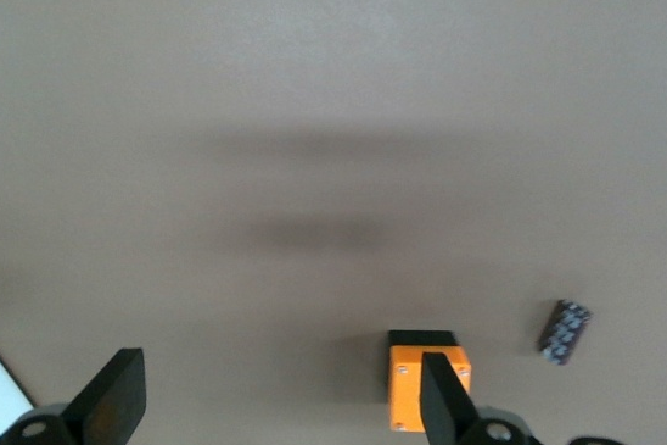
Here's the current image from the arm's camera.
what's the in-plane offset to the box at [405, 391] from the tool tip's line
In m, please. right: 0.100 and down: 0.171
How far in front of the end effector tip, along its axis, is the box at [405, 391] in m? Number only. 0.281
